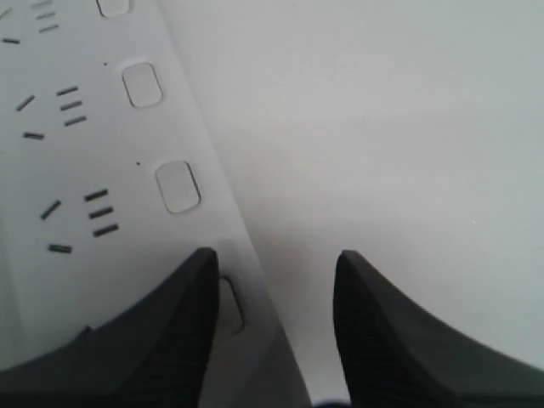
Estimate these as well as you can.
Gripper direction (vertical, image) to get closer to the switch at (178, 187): up.
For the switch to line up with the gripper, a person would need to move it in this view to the right.
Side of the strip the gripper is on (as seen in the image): right
